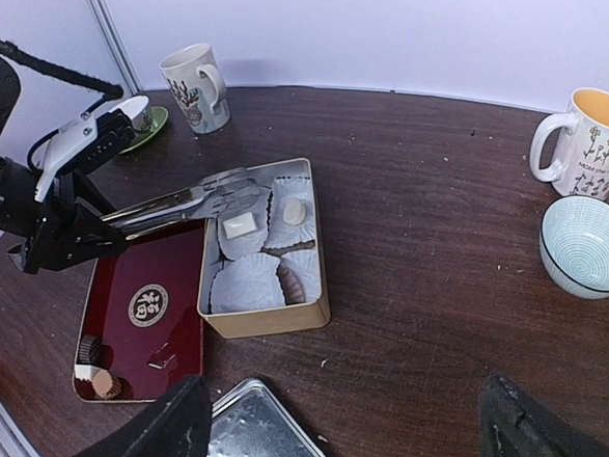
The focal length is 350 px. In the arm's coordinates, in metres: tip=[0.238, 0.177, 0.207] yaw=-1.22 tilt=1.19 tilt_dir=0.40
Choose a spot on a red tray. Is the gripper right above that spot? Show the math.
Red tray: at (139, 334)
Spot straight below the gripper: (377, 450)
Offset right in the image ≈ -0.248 m
Offset up in the image ≈ 0.105 m
Image right, in the arm's axes = (cos(yaw), sin(yaw)) = (cos(-1.22), sin(-1.22)) = (0.344, -0.939)
Image up, in the arm's axes = (-sin(yaw), cos(yaw)) = (0.939, 0.344)
Move = offset right × image right + offset up × image up = -0.248 × (0.344, -0.939) + 0.105 × (0.939, 0.344) = (0.013, 0.269) m
Goal = tip + move = (0.238, 0.177) + (0.013, 0.269) = (0.251, 0.446) m
Length of the move = √(0.013² + 0.269²) = 0.269 m
Lined up (within 0.02 m)? 0.269 ≥ 0.02, so no
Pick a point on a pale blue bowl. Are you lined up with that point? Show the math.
Pale blue bowl: at (588, 242)
Spot straight below the gripper: (377, 450)
Offset right in the image ≈ 0.239 m
Offset up in the image ≈ 0.159 m
Image right, in the arm's axes = (cos(yaw), sin(yaw)) = (cos(-1.22), sin(-1.22)) = (0.344, -0.939)
Image up, in the arm's axes = (-sin(yaw), cos(yaw)) = (0.939, 0.344)
Move = offset right × image right + offset up × image up = 0.239 × (0.344, -0.939) + 0.159 × (0.939, 0.344) = (0.232, -0.170) m
Goal = tip + move = (0.238, 0.177) + (0.232, -0.170) = (0.470, 0.007) m
Length of the move = √(0.232² + (-0.170)²) = 0.288 m
Lined up (within 0.02 m)? 0.288 ≥ 0.02, so no
